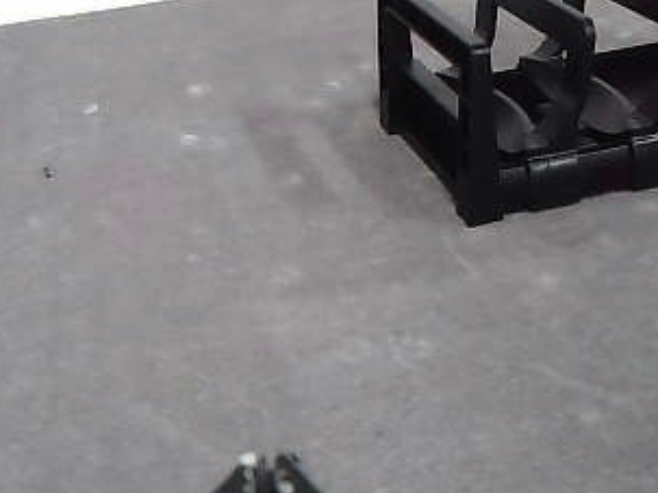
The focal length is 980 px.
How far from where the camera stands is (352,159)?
1.646 ft

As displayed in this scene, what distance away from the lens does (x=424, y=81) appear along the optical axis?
48.4 centimetres

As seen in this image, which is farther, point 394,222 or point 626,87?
point 626,87

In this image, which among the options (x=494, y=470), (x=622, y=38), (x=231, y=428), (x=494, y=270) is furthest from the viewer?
(x=622, y=38)

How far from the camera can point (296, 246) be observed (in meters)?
0.43

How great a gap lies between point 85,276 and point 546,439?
0.21m

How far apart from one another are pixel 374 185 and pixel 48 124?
0.684ft

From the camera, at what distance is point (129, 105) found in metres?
0.58

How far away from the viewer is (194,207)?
0.47 m

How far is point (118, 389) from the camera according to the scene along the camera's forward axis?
34.9cm

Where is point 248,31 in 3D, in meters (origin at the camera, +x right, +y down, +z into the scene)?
(-0.056, -0.148, 0.685)

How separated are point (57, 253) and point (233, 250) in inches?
3.16

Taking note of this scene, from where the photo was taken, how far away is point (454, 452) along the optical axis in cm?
31.2

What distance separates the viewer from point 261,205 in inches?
18.31

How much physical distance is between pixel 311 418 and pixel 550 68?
0.26 m

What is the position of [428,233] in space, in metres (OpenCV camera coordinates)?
(0.043, -0.006, 0.432)

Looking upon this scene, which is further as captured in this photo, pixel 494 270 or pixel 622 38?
pixel 622 38

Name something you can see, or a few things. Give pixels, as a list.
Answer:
- plate rack [511, 118]
